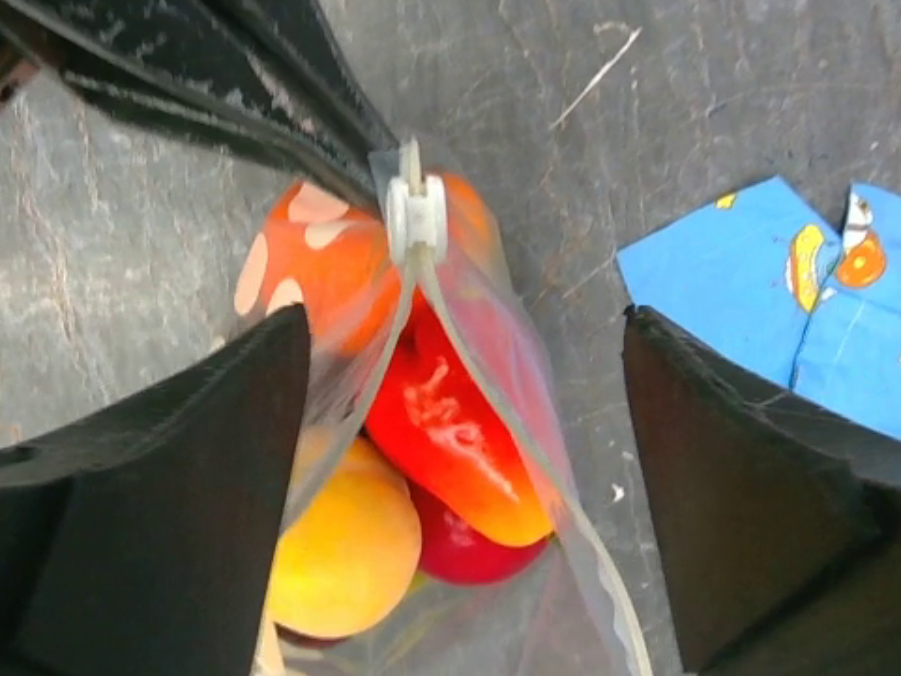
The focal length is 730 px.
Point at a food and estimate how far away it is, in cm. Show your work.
Pixel: (347, 558)
Endpoints: (293, 631), (405, 484)
Size in the image = √((405 − 293)² + (631 − 484)²) = 185 px
Physical size ≈ 5.5 cm
Depth = focal length × physical size / size in the image = 730 × 5.5 / 185 = 21.7 cm
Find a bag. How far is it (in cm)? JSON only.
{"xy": [426, 259], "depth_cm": 15.6}
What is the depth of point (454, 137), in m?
0.36
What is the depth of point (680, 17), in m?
0.38
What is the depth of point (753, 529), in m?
0.08
